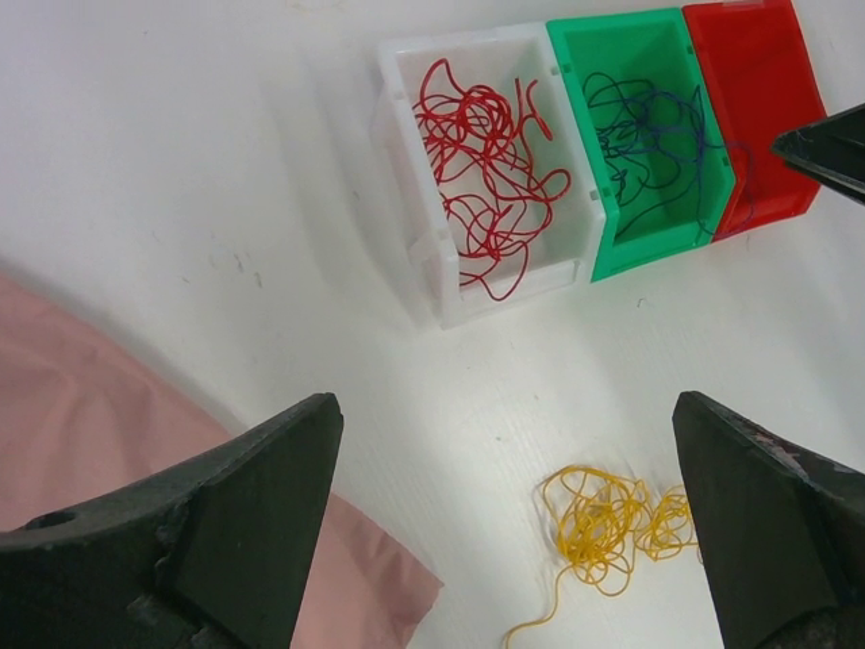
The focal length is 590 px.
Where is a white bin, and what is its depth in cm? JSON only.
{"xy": [502, 54], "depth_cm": 38.7}
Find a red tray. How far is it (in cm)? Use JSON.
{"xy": [749, 43], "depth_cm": 51.2}
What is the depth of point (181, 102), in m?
0.38
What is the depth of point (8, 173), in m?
0.34
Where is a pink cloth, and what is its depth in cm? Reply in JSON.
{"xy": [60, 422], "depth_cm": 32.4}
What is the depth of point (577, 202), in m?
0.41
